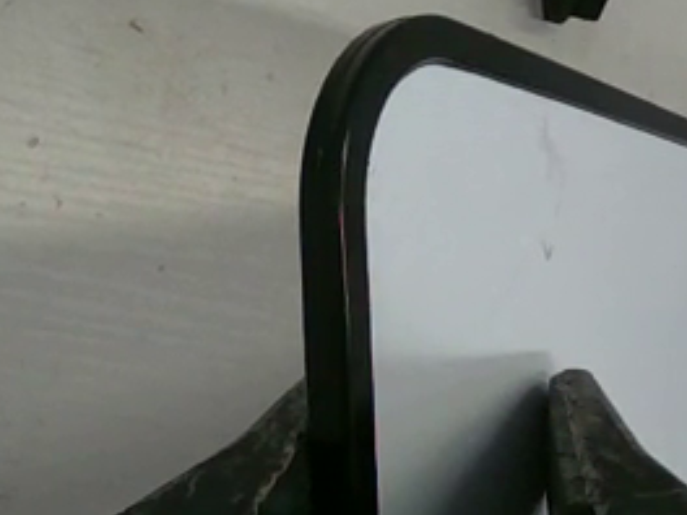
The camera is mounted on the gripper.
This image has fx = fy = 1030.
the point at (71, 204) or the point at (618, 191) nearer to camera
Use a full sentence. Of the point at (71, 204) and the point at (618, 191), the camera is closer to the point at (618, 191).
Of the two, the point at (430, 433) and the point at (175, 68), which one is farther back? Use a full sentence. Between the point at (430, 433) and the point at (175, 68), the greater distance from the camera belongs to the point at (175, 68).
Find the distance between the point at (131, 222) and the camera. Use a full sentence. The point at (131, 222) has a depth from the camera of 29.3 cm.
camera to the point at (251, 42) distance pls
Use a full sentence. The point at (251, 42) is at a depth of 31.0 cm.
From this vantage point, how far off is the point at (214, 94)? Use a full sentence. The camera depth at the point at (214, 94) is 30.5 cm.
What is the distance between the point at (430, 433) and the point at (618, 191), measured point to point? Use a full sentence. A string stretched from the point at (430, 433) to the point at (618, 191) would measure 7.4 cm.
